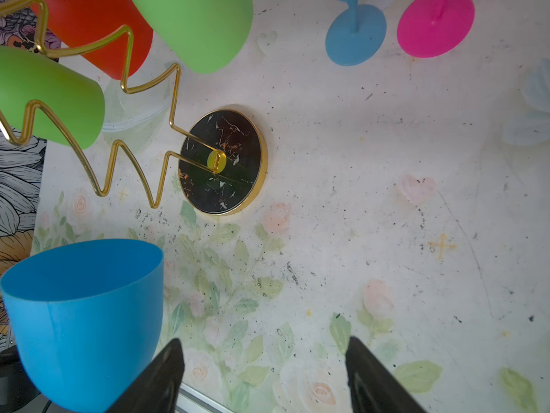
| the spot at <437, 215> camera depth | 27.1 centimetres. |
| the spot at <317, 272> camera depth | 31.0 centimetres. |
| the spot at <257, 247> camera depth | 34.3 centimetres. |
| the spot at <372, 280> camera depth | 28.7 centimetres. |
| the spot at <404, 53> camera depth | 30.1 centimetres. |
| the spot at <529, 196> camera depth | 24.7 centimetres. |
